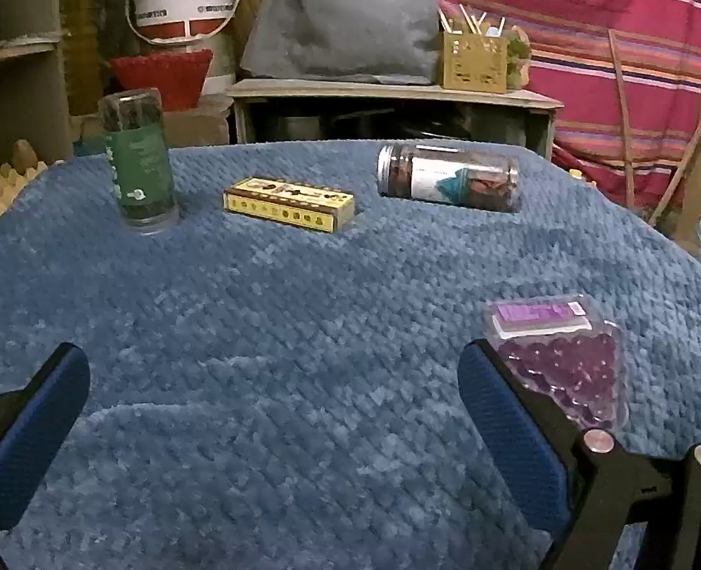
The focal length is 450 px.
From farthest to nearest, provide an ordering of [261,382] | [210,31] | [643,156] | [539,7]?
[643,156] → [539,7] → [210,31] → [261,382]

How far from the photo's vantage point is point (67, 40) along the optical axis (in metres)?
0.74

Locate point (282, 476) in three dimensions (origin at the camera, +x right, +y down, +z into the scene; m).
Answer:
(-0.027, 0.085, 0.186)

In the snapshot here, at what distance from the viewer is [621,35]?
1.22 m

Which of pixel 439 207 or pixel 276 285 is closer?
pixel 276 285

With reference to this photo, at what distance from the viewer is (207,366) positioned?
0.791 feet

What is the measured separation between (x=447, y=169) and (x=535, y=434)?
1.288 ft

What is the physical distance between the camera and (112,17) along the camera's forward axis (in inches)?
36.57

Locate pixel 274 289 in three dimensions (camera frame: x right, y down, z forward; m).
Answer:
(-0.054, 0.003, 0.318)

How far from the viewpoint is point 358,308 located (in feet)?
0.99

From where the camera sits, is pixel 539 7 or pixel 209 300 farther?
pixel 539 7

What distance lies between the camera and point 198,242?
1.217 feet

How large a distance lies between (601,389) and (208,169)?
470 mm

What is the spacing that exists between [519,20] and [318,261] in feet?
4.14

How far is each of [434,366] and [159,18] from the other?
106.8 cm

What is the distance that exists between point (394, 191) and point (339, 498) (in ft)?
1.14

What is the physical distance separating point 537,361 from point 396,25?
35.01 inches

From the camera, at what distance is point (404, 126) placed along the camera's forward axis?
1.01 metres

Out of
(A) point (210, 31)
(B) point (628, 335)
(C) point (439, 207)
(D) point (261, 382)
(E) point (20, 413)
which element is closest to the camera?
(E) point (20, 413)

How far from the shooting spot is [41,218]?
0.38m

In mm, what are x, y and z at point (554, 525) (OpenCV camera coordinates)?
(38, 43, 66)

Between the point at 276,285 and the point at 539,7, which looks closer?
the point at 276,285

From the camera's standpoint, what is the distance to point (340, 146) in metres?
0.58
